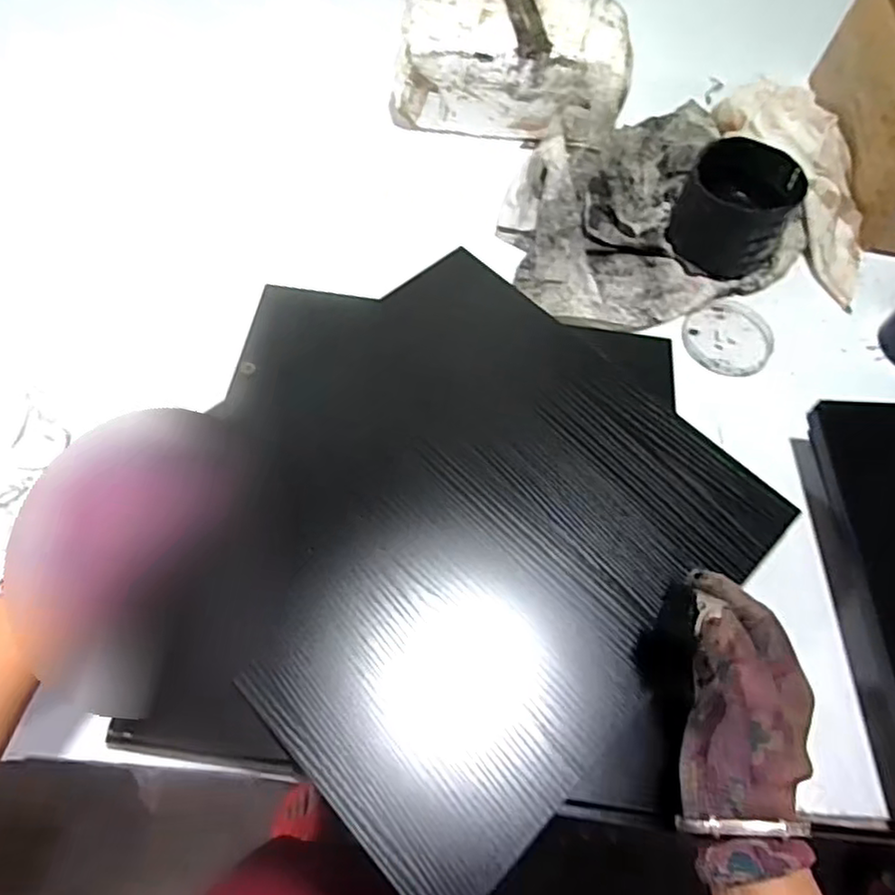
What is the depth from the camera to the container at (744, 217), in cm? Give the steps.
Edge pixels: (770, 145), (699, 274)
True size parallel to the image plane ≈ 14.4 cm
Size in pixels = √((770 - 699)² + (274 - 145)²) = 147 px
Focal length ≈ 660 px
Depth = focal length × true size / size in pixels = 660 × 14.4 / 147 = 64.7 cm
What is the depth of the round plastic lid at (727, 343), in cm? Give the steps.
Edge pixels: (681, 337), (774, 337)
True size parallel to the image plane ≈ 8.8 cm
Size in pixels = 774 - 681 = 93 px
Depth = focal length × true size / size in pixels = 660 × 8.8 / 93 = 62.5 cm
